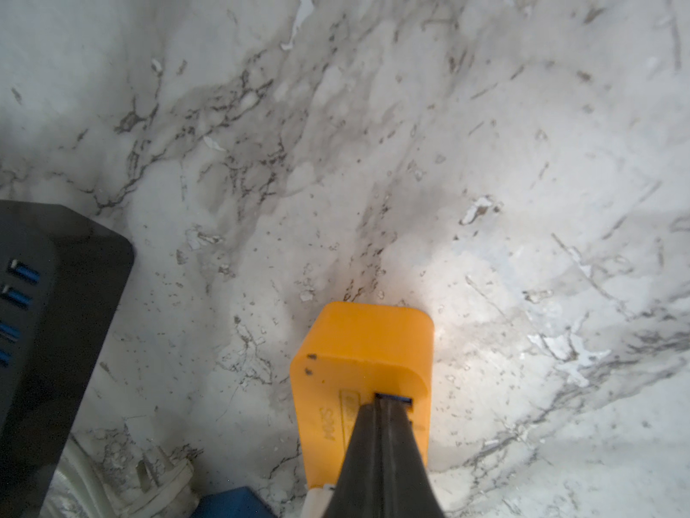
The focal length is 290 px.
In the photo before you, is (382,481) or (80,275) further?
(80,275)

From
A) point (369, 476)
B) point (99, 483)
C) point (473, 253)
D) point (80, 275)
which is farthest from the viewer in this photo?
point (99, 483)

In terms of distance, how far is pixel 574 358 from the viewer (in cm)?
10.2

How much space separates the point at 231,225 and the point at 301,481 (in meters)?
0.151

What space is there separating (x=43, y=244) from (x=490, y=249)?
0.160m

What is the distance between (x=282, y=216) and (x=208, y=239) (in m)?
0.038

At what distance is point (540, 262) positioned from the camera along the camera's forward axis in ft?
0.307

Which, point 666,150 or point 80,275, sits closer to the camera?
point 666,150

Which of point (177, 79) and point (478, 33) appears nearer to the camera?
point (478, 33)

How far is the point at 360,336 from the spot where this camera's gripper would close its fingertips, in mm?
26

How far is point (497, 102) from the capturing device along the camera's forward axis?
0.266 ft

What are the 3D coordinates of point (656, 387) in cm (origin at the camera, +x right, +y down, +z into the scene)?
(11.6, 4.5, 9.7)

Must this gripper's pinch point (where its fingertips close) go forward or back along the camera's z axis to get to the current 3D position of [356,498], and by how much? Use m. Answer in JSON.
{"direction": "back", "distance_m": 0.034}

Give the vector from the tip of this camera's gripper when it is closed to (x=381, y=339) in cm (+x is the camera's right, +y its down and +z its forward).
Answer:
(0.3, -2.4, 0.5)

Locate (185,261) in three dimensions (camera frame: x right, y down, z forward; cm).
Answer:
(-7.1, 0.1, 14.0)

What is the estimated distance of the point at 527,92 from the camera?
78 mm

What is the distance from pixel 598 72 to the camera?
0.072 meters

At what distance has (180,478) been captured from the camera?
0.184 m

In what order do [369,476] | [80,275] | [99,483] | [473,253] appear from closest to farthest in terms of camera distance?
1. [369,476]
2. [473,253]
3. [80,275]
4. [99,483]

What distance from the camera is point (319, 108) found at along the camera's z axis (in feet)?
0.319

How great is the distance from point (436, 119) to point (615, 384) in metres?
0.114

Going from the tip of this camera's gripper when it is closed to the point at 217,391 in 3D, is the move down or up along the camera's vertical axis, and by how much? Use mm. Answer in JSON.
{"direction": "down", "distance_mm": 18}

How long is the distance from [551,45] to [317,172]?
0.077 m

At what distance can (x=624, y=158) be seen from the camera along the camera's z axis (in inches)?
3.00

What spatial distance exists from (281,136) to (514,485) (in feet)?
0.589

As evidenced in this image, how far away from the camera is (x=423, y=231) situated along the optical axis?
4.01 inches

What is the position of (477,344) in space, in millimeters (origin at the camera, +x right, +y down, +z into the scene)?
(54, 32, 112)
